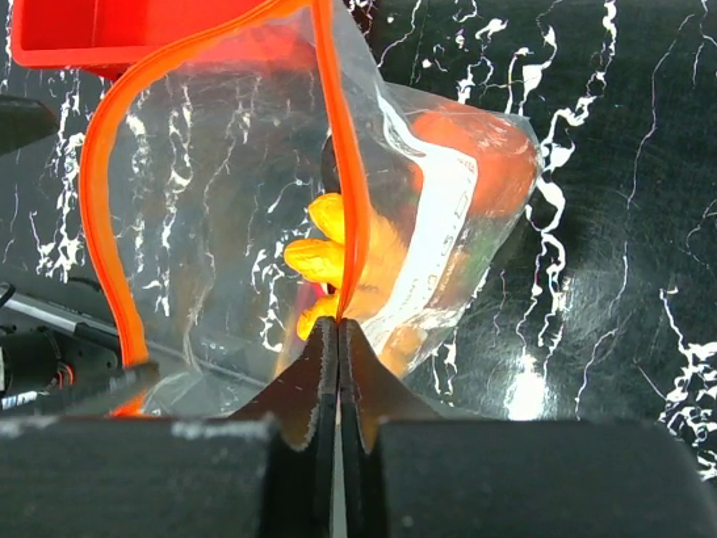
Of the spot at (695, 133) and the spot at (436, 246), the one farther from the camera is the spot at (695, 133).
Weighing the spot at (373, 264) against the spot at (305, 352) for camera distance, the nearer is the spot at (305, 352).
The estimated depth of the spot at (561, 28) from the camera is 0.366 m.
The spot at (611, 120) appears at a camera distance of 0.357 m.
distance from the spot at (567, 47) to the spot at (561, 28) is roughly 0.015 m
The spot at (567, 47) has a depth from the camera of 0.365 m.
